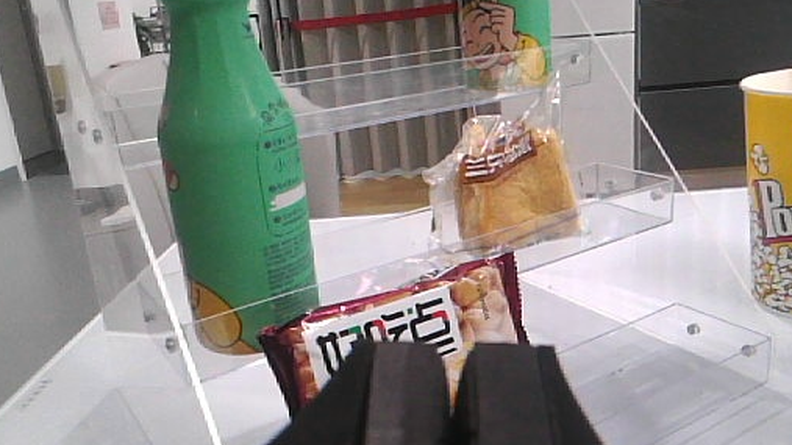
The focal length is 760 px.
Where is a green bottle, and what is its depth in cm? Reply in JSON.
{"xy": [233, 149], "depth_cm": 35.3}
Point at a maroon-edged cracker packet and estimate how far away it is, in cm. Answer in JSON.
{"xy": [400, 328], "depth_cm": 37.1}
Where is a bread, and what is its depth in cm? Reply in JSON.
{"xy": [513, 181], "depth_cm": 47.3}
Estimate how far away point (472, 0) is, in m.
0.529
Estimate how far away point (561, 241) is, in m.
0.487
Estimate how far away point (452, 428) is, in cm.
9.7
